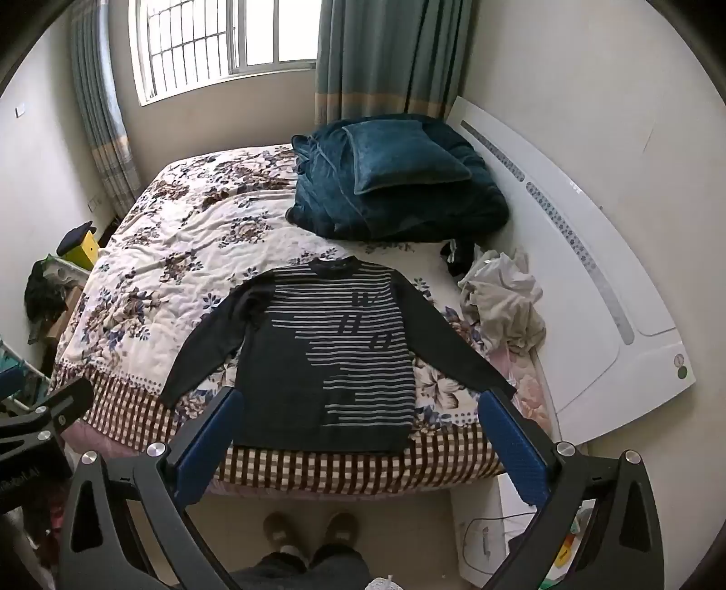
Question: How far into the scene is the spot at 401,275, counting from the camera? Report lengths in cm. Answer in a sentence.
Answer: The estimated depth of the spot at 401,275 from the camera is 82.0 centimeters.

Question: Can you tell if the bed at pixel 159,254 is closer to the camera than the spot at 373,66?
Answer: yep

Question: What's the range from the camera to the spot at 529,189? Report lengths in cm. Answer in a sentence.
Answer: In this image, the depth of the spot at 529,189 is roughly 79.5 centimeters.

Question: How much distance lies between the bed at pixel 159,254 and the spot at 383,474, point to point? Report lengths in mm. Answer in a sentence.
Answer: The distance of the bed at pixel 159,254 from the spot at 383,474 is about 982 millimeters.

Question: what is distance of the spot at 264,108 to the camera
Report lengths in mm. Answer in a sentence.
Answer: In camera coordinates, the spot at 264,108 has a depth of 1407 millimeters.

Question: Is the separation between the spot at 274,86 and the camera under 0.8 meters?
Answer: nope

